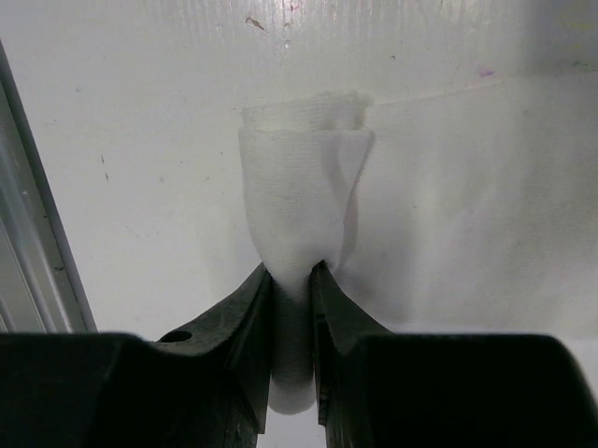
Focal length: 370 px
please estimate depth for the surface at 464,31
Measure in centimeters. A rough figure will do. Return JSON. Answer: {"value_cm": 11}
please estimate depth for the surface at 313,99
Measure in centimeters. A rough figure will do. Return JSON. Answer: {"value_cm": 13}
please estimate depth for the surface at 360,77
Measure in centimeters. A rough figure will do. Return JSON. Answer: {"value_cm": 12}
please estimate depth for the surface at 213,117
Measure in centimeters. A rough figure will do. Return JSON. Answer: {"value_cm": 14}
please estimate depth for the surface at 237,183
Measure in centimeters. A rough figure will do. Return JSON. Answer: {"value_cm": 15}
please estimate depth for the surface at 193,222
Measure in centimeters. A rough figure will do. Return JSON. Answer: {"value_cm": 16}
